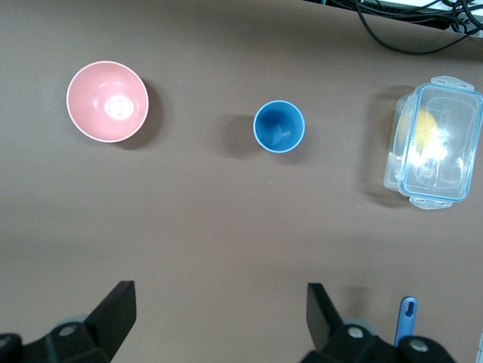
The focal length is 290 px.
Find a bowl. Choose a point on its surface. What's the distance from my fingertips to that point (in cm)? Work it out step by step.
Where the fingertips would meet: at (224, 289), depth ≈ 16.4 cm
Bowl: at (108, 102), depth ≈ 53.5 cm
Ahead = object depth − fingertip depth = 53.5 − 16.4 = 37.1 cm
Right of the fingertips ≈ -23.8 cm
Down from the fingertips ≈ -20.8 cm
Total distance = √(ahead² + right² + down²) = √(37.1² + (-23.8)² + (-20.8)²) = 48.7 cm
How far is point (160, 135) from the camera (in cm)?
55.4
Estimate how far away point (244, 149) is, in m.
0.567
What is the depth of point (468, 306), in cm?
62.7
